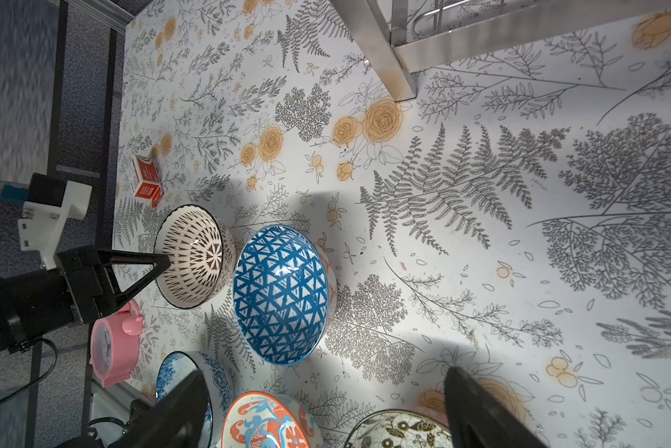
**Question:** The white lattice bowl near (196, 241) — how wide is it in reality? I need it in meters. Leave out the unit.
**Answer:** 0.111

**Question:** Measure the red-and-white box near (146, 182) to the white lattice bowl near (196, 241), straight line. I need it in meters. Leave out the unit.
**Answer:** 0.191

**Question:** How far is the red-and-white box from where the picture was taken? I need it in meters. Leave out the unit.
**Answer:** 0.461

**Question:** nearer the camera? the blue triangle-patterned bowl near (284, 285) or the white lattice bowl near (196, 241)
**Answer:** blue triangle-patterned bowl

